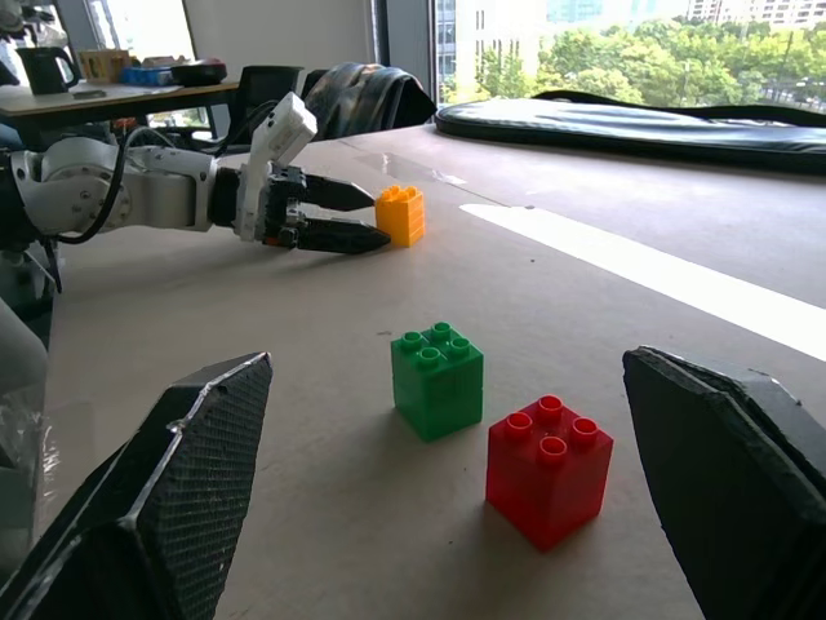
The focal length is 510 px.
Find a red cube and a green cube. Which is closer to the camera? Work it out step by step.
Red cube: pixel (549, 455), depth ≈ 16.1 cm
Green cube: pixel (436, 364), depth ≈ 21.4 cm
Compare the depths: 16.1 < 21.4
Answer: red cube
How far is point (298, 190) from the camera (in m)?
0.384
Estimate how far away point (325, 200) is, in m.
0.420
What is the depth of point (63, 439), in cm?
23.9
